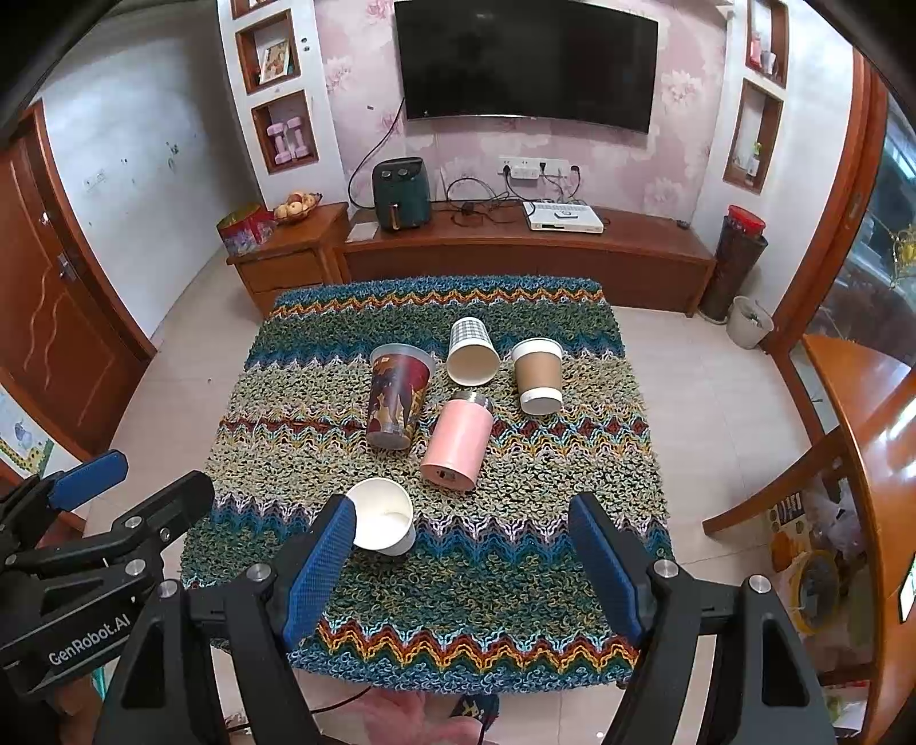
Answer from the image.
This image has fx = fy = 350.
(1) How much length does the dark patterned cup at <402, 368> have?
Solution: 13.0 cm
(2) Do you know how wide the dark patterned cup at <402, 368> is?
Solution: 6.6 cm
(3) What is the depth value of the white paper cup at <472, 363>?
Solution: 46.7 cm
